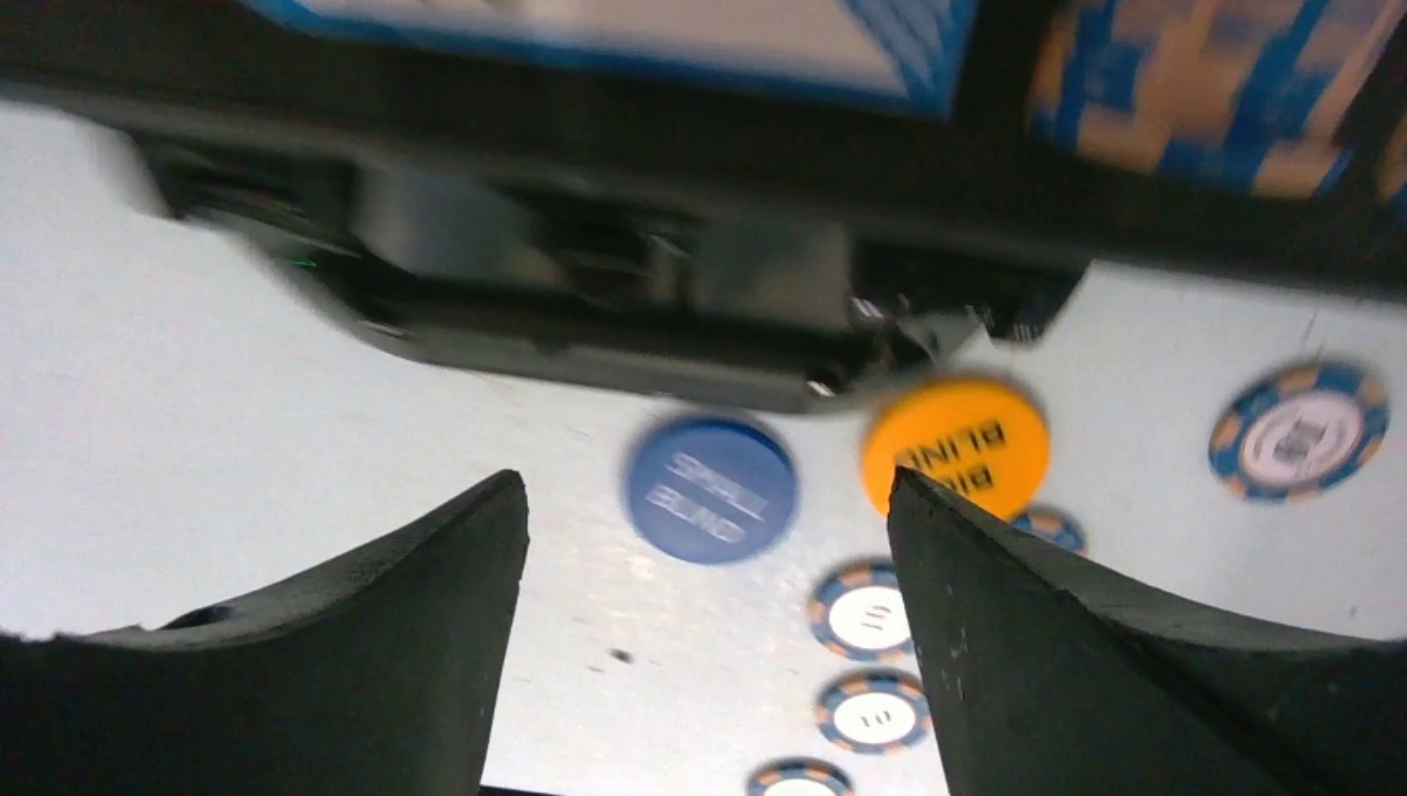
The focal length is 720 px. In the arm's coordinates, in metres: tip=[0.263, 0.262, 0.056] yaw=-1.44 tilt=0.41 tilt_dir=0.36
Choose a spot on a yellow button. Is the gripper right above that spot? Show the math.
Yellow button: pixel (964, 431)
Going straight down, the gripper lands at: (722, 393)
Error right in the picture ~ 0.063 m
Error up in the picture ~ -0.008 m
Picture right, in the arm's axes = (cos(yaw), sin(yaw)) = (cos(-1.44), sin(-1.44)) = (0.130, -0.991)
Picture up, in the arm's axes = (-sin(yaw), cos(yaw)) = (0.991, 0.130)
Move = error right * picture right + error up * picture up = 0.063 * (0.130, -0.991) + (-0.008) * (0.991, 0.130) = (0.000, -0.063) m
Target = tip + move = (0.263, 0.262) + (0.000, -0.063) = (0.263, 0.199) m
Length of the move = sqrt(0.000**2 + (-0.063)**2) = 0.063 m
Lined up (within 0.02 m)? 0.063 >= 0.02, so no
